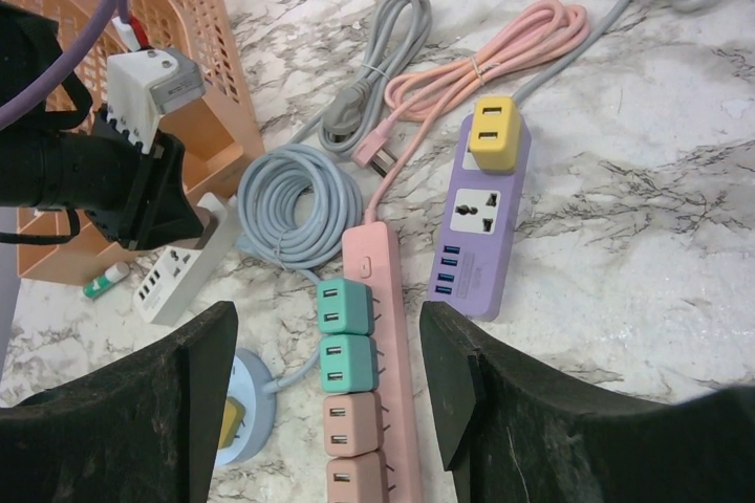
> If the box drawn around the white power strip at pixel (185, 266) is expanded until it covers the yellow plug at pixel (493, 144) too, which vertical edge of the box stays where it was, the left or right one?
A) left B) right
A
> Suppose a fan blew on the yellow plug from the side that faces away from the centre of the picture. Which way would it get pushed, right or left?
A) right B) left
B
> Would a leftward sideways sweep of the gripper, in the camera's view, be the direction that could clip the white power strip?
A) yes B) no
A
> After rotating the image 180 degrees, would the white power strip be shown lower than the yellow plug?
A) yes B) no
B
> If they were matching objects, which would take up fewer pixels in this wrist-camera shot, the yellow plug or the white power strip?
A) the white power strip B) the yellow plug
A
> Someone ordered these by distance from the lens, farthest first: the yellow plug, then the white power strip. Is that correct or wrong?
A) wrong B) correct
A
